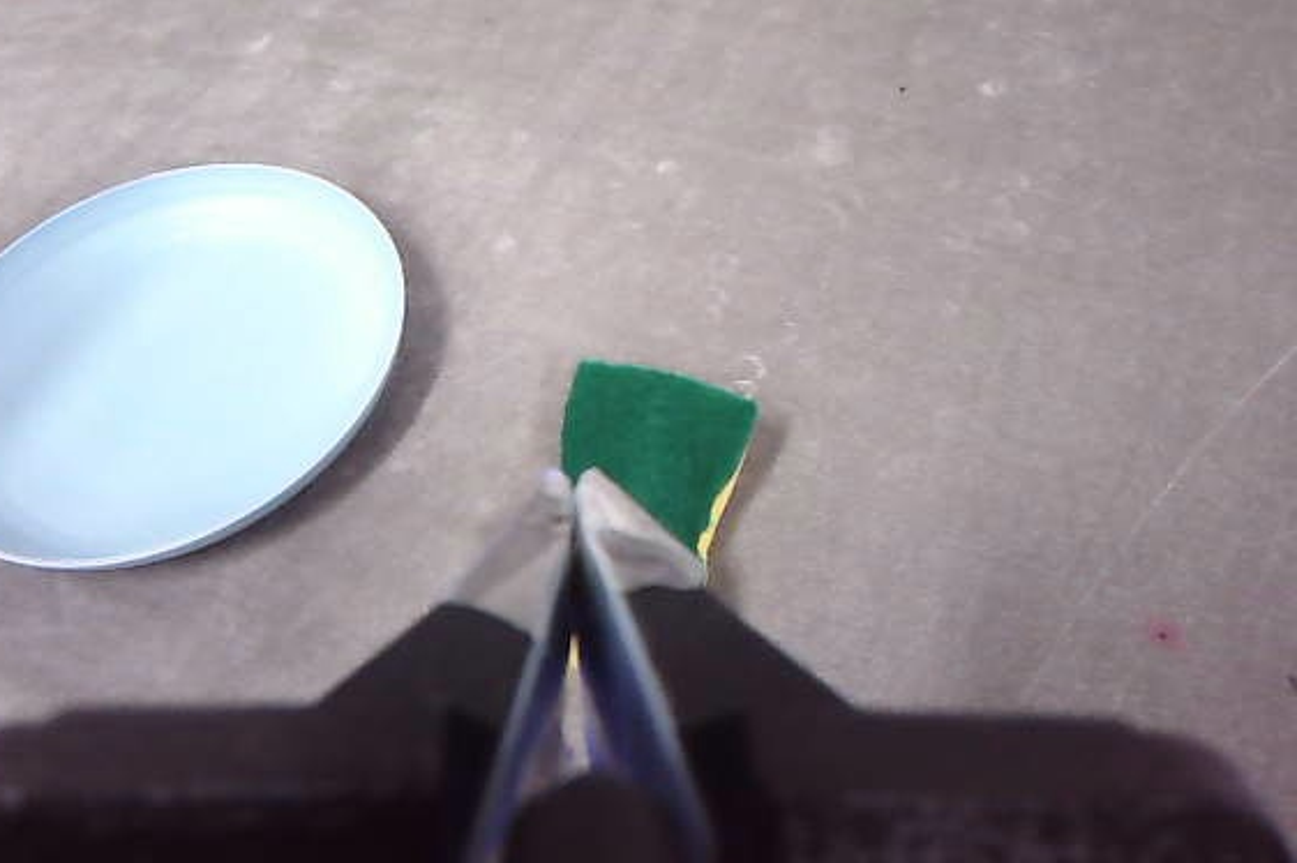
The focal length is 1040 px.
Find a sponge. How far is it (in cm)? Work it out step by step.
Location: (658, 439)
Opposite edges: (564, 423), (734, 483)
Apparent size = sqrt((734 - 564)^2 + (483 - 423)^2) = 180 px
Actual size ≈ 6.2 cm
Depth = focal length * actual size / apparent size = 1040 * 6.2 / 180 = 35.8 cm
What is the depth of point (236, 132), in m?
0.535
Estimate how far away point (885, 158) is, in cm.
47.3
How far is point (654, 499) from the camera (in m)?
0.339
